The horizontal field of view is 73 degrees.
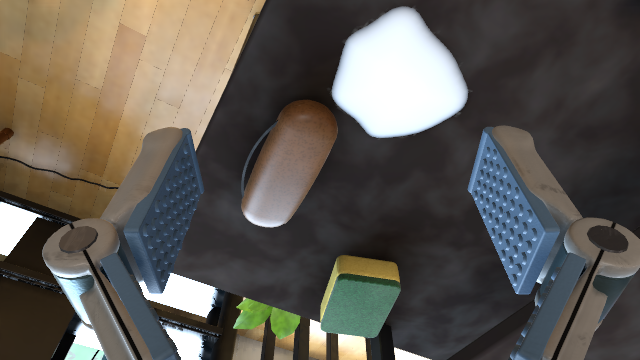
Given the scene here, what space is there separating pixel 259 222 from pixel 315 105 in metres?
0.118

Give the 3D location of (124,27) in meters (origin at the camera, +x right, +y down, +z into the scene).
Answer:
(-0.473, -0.369, 1.046)

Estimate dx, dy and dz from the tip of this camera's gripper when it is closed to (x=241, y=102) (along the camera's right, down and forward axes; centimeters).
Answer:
(-6.6, -5.5, 19.8)

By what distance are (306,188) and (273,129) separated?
0.190 feet

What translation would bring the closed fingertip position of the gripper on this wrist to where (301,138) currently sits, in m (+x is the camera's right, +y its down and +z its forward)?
(-0.019, -0.026, 0.180)

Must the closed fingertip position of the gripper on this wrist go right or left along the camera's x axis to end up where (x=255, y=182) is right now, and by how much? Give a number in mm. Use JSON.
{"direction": "left", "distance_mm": 57}

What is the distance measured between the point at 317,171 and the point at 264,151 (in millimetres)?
45

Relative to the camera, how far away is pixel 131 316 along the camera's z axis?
80mm

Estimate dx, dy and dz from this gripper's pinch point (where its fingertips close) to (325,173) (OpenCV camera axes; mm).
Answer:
(0, -1, 240)

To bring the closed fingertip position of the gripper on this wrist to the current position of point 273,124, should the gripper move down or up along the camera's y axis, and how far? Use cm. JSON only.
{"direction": "up", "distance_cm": 3.7}

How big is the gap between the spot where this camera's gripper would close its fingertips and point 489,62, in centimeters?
22.5

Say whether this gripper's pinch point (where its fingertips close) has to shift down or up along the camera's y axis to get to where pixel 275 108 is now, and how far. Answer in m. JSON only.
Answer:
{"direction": "up", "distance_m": 0.051}

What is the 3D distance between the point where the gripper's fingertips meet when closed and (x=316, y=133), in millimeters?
182

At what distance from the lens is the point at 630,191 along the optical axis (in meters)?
0.385

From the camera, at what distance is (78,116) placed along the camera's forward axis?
1.203 m

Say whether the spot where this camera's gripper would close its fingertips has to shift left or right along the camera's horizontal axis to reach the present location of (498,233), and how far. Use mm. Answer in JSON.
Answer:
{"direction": "right", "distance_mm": 45}

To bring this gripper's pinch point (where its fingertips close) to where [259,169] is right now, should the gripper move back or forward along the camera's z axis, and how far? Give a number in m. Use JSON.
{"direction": "forward", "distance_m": 0.203}

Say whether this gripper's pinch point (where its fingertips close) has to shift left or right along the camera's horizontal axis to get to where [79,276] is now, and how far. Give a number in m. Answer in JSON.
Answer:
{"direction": "left", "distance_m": 0.056}

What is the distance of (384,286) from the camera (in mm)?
422

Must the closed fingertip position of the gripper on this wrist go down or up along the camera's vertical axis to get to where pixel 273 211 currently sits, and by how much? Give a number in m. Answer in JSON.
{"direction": "down", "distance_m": 0.031}
